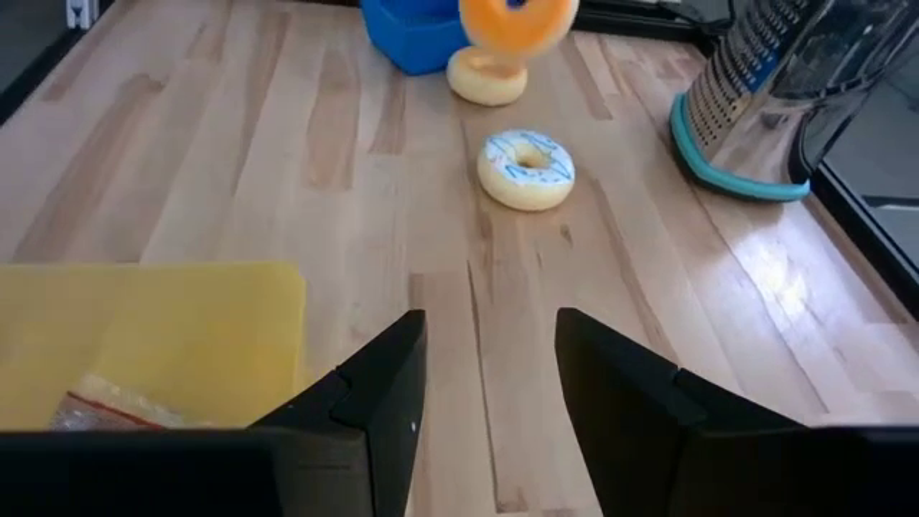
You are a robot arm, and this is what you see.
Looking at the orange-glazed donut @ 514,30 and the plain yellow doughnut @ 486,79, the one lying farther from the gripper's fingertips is the plain yellow doughnut.
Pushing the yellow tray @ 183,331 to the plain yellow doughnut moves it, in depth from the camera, farther
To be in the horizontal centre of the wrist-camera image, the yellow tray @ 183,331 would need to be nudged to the right.
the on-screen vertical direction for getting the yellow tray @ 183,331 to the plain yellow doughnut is up
